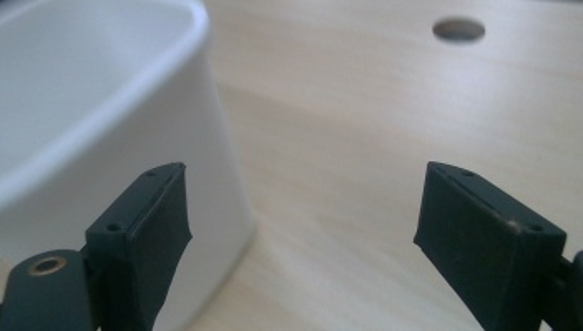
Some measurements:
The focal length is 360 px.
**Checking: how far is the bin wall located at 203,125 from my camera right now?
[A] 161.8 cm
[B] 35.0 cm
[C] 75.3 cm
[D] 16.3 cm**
D

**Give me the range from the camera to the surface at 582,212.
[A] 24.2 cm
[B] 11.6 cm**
A

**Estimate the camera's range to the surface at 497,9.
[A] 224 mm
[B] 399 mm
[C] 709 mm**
B

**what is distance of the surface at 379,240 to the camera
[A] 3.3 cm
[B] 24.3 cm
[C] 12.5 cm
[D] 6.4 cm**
B

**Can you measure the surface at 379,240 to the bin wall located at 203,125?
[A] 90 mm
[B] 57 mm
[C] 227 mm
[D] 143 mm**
D

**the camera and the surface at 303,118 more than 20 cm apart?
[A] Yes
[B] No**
A

